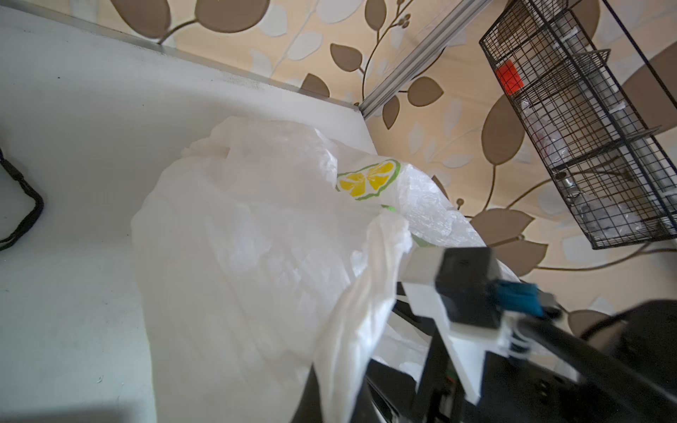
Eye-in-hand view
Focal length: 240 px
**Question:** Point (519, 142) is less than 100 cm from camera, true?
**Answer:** Yes.

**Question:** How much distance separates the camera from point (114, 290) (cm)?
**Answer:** Point (114, 290) sits about 23.0 cm away.

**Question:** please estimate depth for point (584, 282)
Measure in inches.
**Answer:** The depth is 17.8 in.

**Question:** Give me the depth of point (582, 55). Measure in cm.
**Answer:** Maybe 39.8 cm.

